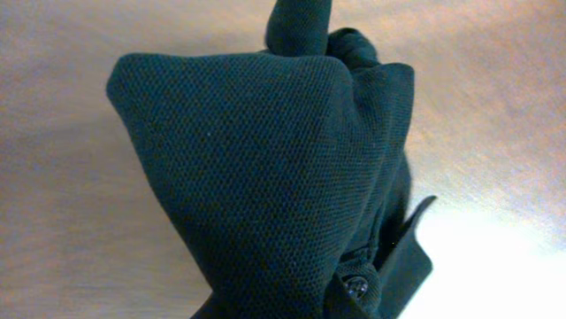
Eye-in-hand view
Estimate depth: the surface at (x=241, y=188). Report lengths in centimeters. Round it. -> around 7 centimeters
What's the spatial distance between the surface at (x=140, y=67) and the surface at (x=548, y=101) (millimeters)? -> around 404 millimeters
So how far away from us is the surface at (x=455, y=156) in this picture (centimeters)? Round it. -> around 27 centimeters
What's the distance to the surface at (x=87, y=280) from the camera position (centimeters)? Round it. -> around 18 centimeters
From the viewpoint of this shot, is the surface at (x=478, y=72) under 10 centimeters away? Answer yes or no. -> no
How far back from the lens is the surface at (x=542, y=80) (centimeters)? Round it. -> around 31 centimeters
